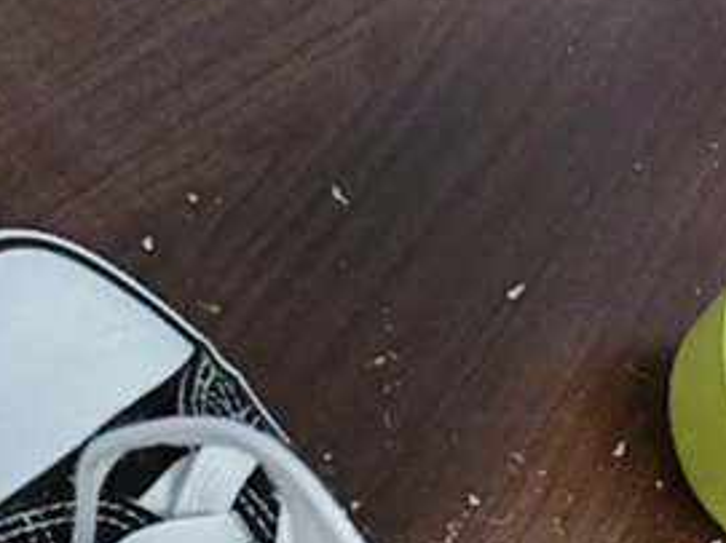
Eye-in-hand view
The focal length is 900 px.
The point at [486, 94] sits 34.0cm from the camera.
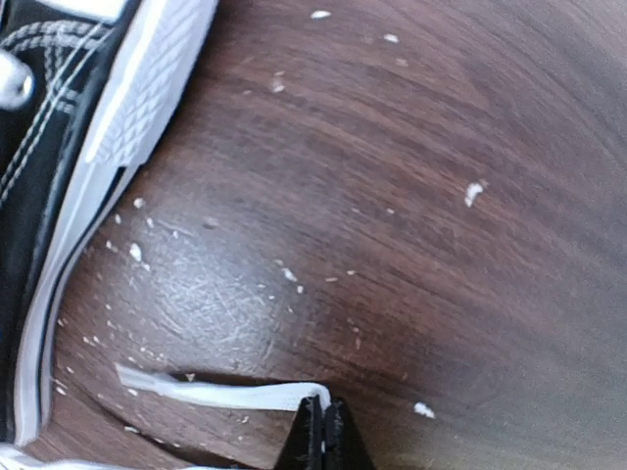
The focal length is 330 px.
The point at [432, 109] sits 8.3cm from the camera.
